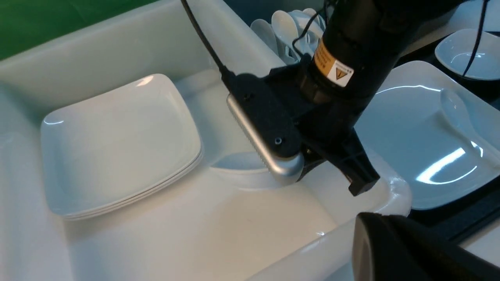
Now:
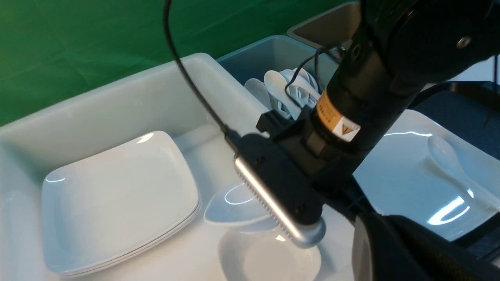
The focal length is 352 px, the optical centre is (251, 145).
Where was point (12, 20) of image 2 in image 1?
out of view
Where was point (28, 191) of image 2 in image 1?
[26, 132]
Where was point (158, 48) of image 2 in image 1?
out of view
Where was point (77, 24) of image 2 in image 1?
out of view
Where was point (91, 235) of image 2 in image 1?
[93, 179]
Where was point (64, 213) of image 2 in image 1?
[64, 156]
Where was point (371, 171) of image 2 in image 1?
[379, 125]
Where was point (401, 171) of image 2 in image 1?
[409, 125]
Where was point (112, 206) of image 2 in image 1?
[113, 150]
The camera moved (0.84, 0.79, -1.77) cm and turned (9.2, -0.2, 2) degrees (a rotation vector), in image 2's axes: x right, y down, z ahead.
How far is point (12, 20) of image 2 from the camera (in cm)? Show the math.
In image 1: out of view, so can't triangulate
Depth ≈ 55.9 cm
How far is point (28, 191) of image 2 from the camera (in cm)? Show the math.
In image 1: (26, 132)
Lens distortion: small
Without the rotation = (26, 132) rotated by (-9.2, 0.2, -2) degrees = (26, 197)
Disparity in y = 197 − 191 = 6 px, too small to triangulate
Depth ≈ 58.3 cm
